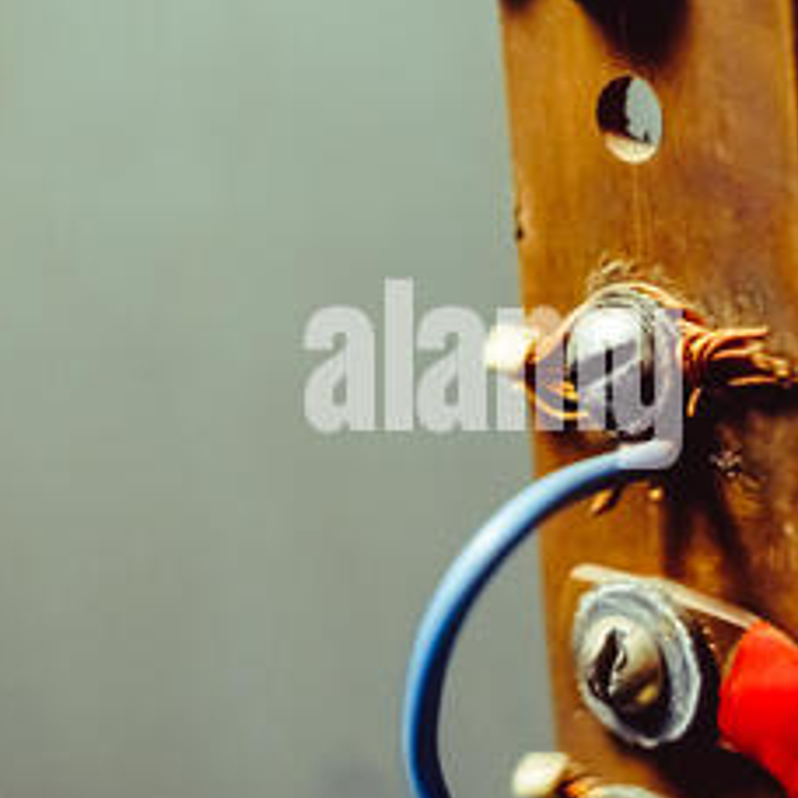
I'm about to grab the metal bolt @ [642, 663]. How wide is it? Answer in metres. Return JSON.
Answer:
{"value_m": 0.018}
What's the z-distance of the metal bolt @ [642, 663] from the camera? Answer in metres. Return JSON.
Answer:
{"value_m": 0.193}
